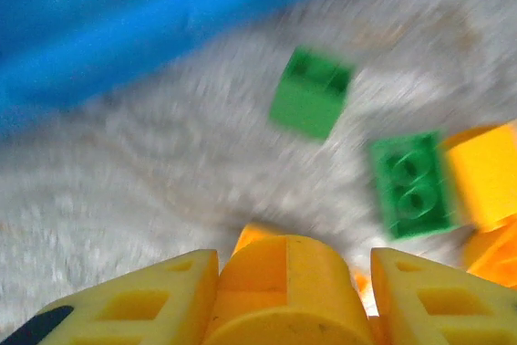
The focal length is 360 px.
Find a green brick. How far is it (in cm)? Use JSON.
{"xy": [309, 93], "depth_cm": 16.0}
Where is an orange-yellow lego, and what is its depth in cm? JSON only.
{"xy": [286, 289], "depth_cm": 7.5}
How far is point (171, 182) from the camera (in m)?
0.188
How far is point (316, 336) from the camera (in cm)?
6.3
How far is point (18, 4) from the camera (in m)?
0.185
